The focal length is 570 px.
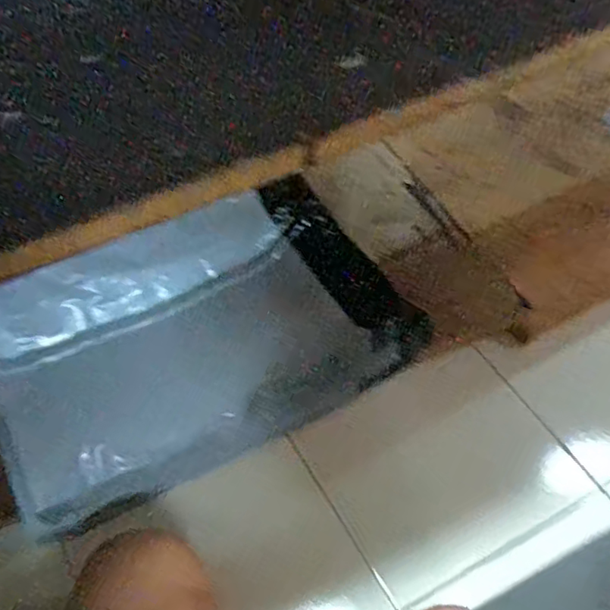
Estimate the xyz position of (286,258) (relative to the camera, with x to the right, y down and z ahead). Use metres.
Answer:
(-0.029, -0.058, 0.793)

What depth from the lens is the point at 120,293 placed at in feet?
2.534

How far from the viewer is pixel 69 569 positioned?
1.954ft

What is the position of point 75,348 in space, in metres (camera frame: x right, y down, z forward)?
(-0.288, 0.056, 0.690)

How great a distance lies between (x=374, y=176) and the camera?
37.62 inches

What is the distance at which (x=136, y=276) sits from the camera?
2.574 ft

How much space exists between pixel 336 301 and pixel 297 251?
0.088m

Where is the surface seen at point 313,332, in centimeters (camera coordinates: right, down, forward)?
(0.8, 4.1, 79.1)

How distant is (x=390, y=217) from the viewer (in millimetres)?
899

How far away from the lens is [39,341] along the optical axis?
2.176 ft

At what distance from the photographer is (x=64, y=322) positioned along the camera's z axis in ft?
2.394

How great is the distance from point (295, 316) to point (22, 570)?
458 mm

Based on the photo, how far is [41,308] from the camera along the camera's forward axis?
28.12 inches

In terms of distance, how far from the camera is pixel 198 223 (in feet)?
2.680
